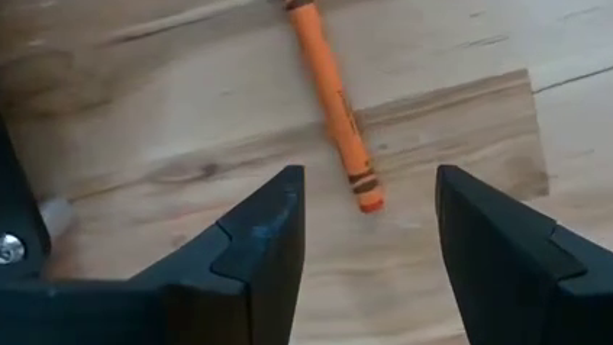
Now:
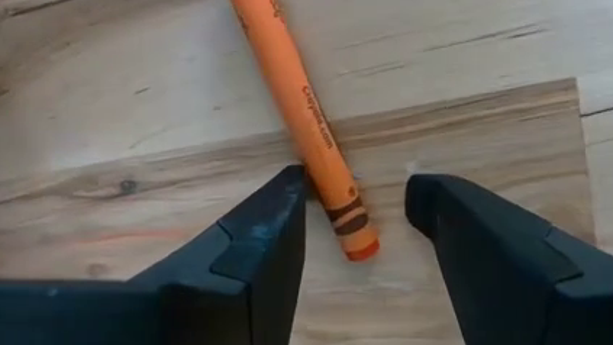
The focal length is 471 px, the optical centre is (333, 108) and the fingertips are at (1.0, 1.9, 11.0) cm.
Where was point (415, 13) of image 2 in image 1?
[419, 32]
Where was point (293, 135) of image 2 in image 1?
[330, 124]
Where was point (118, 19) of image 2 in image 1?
[206, 43]
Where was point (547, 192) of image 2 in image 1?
[511, 147]
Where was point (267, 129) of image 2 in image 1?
[314, 120]
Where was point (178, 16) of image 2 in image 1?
[253, 40]
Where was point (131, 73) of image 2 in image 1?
[214, 82]
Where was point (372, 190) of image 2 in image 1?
[384, 159]
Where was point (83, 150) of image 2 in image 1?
[173, 143]
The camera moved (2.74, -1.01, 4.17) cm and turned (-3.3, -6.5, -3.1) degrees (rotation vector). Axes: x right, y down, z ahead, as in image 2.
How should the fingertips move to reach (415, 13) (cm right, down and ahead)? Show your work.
Match in image 1: (419, 32)
Lens distortion: small
Corrected for the turn = (419, 32) rotated by (3.3, 6.5, 3.1) degrees = (482, 8)
Disparity in x = 482 − 415 = 67 px
Pixels from centre = 482 − 333 = 149 px
Depth = (focal length × move right − pixels from centre × move ahead) ÷ disparity = (471 × 2.74 − 149 × 4.17) ÷ 67 = (1290.54 − 621.33) ÷ 67 = 669.21 ÷ 67 = 10.0 cm
Right of the camera = (x − centre x) × depth ÷ focal length = (415 − 333) × 10.0 ÷ 471 = 1.7 cm
Down from the camera = (y − centre y) × depth ÷ focal length = (13 − 108) × 10.0 ÷ 471 = -2.0 cm
From the fingertips = (right, down, depth) − fingertips = (1.7, -2.0, 10.0) − (1.0, 1.9, 11.0) = (0.7, -3.9, -1.0) cm
Between the fingers? no
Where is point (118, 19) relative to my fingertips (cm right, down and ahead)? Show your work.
Match in image 1: (206, 43)
Lens distortion: small
Corrected for the turn = (206, 43) rotated by (3.3, 6.5, 3.1) degrees = (265, 12)
Disparity in x = 265 − 118 = 147 px
Pixels from centre = 265 − 333 = -68 px
Depth = (focal length × move right − pixels from centre × move ahead) ÷ disparity = (471 × 2.74 − (-68) × 4.17) ÷ 147 = (1290.54 − (-283.56)) ÷ 147 = 1574.1 ÷ 147 = 10.7 cm
Right of the camera = (x − centre x) × depth ÷ focal length = (118 − 333) × 10.7 ÷ 471 = -4.9 cm
Down from the camera = (y − centre y) × depth ÷ focal length = (19 − 108) × 10.7 ÷ 471 = -2.0 cm
From the fingertips = (right, down, depth) − fingertips = (-4.9, -2.0, 10.7) − (1.0, 1.9, 11.0) = (-5.9, -3.9, -0.3) cm
Between the fingers? no
